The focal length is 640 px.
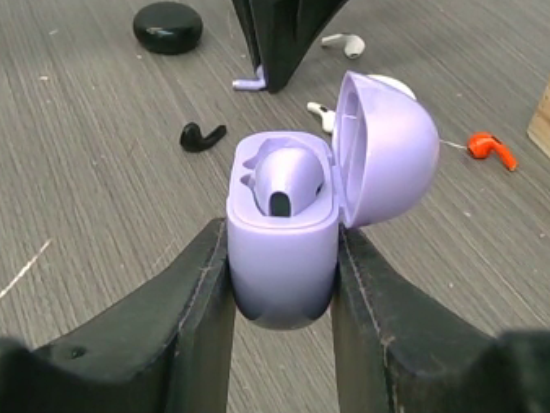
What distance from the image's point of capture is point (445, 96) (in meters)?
0.438

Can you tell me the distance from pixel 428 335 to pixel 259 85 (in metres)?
0.356

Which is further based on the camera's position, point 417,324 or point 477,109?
point 477,109

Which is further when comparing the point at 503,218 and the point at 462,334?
the point at 503,218

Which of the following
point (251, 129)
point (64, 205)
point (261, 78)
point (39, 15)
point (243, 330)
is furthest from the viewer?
point (39, 15)

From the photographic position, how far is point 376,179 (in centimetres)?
10.8

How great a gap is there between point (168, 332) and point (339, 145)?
6.0cm

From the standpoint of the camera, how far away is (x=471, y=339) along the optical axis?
3.15 inches

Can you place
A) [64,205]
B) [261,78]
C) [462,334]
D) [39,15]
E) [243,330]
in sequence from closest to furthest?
[462,334], [243,330], [64,205], [261,78], [39,15]

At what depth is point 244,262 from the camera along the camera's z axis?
0.371 ft

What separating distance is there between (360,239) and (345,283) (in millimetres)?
25

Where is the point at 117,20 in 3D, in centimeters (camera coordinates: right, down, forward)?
(-11.8, -14.0, 47.2)

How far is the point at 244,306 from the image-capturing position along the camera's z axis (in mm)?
120

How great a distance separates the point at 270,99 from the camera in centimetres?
41.9

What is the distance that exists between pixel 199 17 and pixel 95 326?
15.58 inches

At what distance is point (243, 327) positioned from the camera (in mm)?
300

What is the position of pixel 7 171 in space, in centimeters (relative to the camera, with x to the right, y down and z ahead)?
(-14.8, -2.0, 35.7)

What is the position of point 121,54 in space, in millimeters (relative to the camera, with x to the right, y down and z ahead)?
(-107, -106, 442)

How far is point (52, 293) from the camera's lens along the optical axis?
305mm

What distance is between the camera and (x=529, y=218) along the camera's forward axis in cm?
36.3

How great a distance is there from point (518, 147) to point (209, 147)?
7.77 inches

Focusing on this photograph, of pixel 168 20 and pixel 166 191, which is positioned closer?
pixel 166 191

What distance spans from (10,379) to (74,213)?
0.310 metres
